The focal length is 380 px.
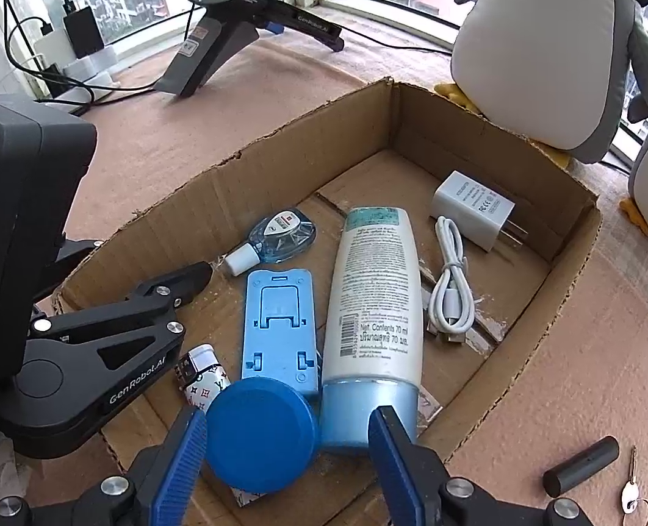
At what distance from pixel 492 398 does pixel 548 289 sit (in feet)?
0.31

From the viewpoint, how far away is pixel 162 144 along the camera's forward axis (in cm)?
30.7

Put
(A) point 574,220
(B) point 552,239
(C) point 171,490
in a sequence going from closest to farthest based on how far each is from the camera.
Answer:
(C) point 171,490 → (A) point 574,220 → (B) point 552,239

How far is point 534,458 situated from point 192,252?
225 mm

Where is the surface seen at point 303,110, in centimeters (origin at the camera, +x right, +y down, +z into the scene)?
(-1.6, -14.1, 32.6)

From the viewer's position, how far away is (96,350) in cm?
11.7

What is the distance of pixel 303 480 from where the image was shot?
0.498 feet

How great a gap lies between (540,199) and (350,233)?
0.13 meters

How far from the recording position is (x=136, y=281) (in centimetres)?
18.7

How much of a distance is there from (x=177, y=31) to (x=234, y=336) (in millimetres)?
503

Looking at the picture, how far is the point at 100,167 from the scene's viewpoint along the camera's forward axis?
0.972 feet

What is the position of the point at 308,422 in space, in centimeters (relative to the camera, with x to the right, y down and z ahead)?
(-0.6, 6.6, 14.7)

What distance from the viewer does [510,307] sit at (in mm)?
204

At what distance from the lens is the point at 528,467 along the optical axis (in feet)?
0.52

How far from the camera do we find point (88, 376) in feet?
0.34

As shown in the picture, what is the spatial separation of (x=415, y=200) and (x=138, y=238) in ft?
0.58

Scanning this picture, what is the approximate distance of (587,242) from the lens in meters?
0.17

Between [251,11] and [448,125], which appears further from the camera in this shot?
[251,11]

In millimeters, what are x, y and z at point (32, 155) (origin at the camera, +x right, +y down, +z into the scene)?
(-62, -26, 61)

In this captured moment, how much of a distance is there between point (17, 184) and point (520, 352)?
17.7 cm

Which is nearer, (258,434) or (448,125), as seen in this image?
(258,434)

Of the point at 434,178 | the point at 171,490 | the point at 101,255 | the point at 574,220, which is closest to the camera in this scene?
the point at 171,490
